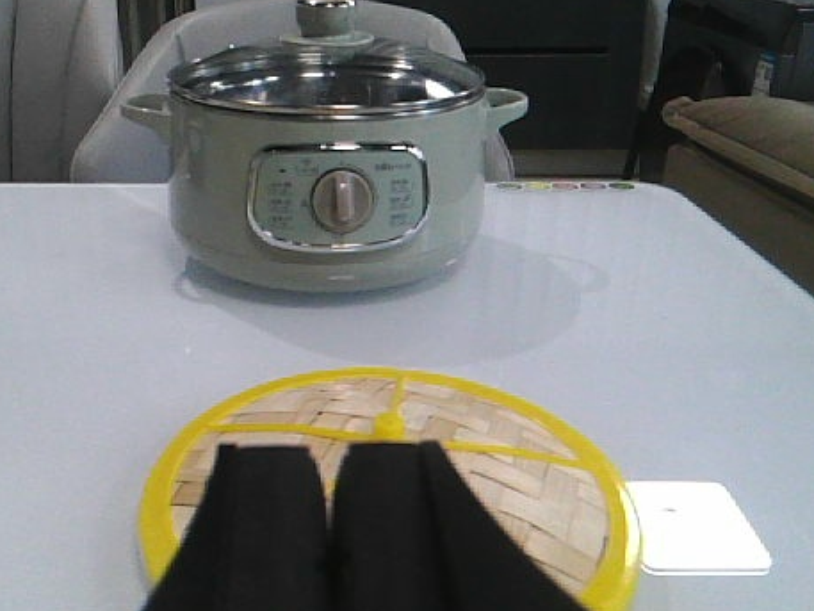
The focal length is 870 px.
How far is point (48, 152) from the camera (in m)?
1.447
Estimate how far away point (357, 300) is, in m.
0.627
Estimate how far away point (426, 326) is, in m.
0.590
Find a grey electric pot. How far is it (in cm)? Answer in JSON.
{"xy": [328, 145], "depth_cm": 56.1}
